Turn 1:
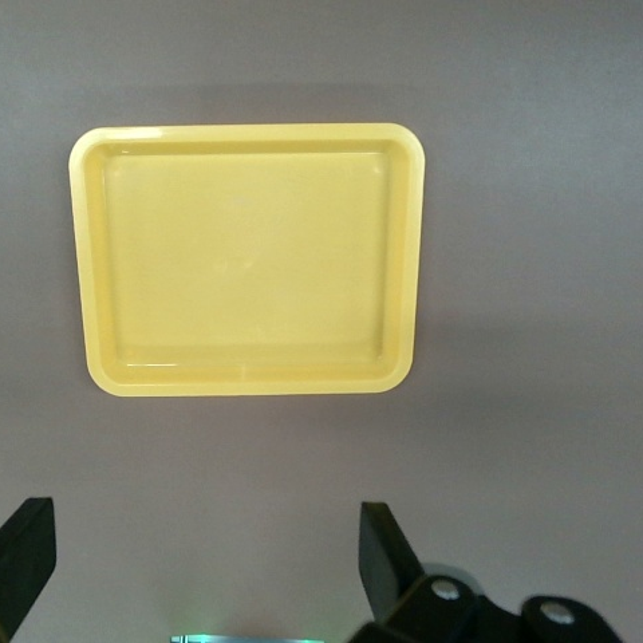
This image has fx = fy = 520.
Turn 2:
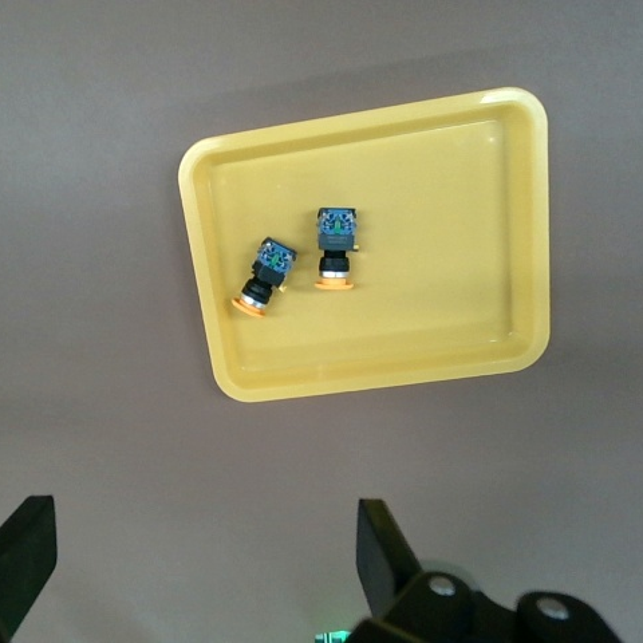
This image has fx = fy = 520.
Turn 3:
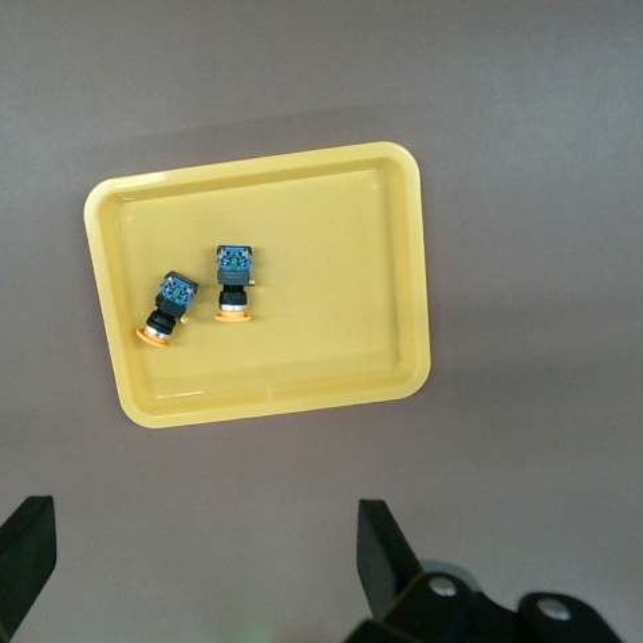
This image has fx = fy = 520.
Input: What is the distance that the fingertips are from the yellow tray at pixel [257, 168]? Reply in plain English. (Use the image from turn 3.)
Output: Straight-line range from the fingertips to the yellow tray at pixel [257, 168]: 40.7 cm.
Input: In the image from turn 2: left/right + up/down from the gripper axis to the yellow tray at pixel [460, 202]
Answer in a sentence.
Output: Centering the claw on the yellow tray at pixel [460, 202] means moving it 22.1 cm right and 13.7 cm up.
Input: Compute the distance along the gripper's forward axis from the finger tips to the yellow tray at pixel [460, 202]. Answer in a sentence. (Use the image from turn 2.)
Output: Along the tool axis, the yellow tray at pixel [460, 202] sits beyond the tool tip by 35.3 cm.
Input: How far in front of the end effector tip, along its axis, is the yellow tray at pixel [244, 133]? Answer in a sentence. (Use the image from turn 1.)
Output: The forward distance from the fingertips along the gripper's axis to the yellow tray at pixel [244, 133] is 34.5 cm.
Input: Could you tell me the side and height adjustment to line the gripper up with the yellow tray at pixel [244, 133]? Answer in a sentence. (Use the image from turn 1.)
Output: To point right at the yellow tray at pixel [244, 133], I need to shift 1.2 cm right and 19.9 cm up.
